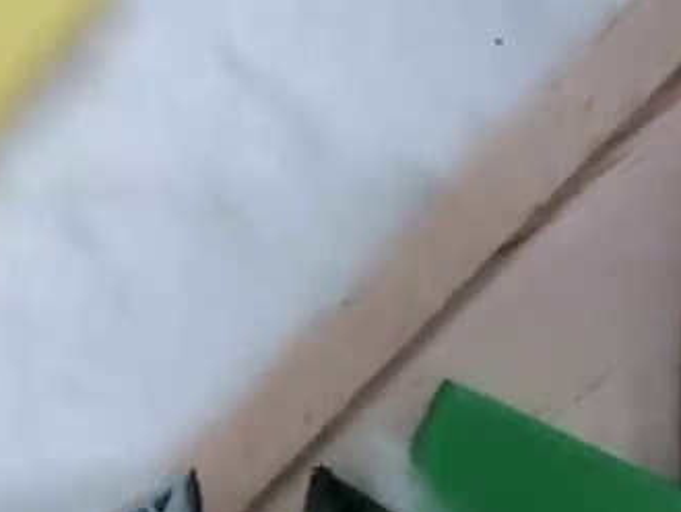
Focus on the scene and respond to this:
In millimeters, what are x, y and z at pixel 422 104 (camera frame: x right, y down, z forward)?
(10, -19, 123)

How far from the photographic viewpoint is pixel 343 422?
0.123 metres

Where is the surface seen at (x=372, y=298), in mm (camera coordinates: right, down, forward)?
(4, 5, 119)

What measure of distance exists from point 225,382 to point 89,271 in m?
0.023

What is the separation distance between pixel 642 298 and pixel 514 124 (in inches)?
1.11

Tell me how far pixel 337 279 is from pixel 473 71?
0.103 feet

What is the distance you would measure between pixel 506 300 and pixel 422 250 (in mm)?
13

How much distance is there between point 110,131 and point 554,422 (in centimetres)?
6.9

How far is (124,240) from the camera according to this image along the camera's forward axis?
122 mm

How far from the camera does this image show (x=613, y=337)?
12.4 cm

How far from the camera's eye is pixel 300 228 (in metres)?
0.123

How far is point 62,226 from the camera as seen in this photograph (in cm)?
12.1

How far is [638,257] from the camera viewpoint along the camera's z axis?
0.124 metres

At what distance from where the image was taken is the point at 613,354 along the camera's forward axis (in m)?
0.125

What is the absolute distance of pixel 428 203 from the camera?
0.405ft

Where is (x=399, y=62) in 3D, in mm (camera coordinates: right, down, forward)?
(7, -24, 123)

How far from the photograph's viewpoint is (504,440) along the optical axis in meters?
0.122
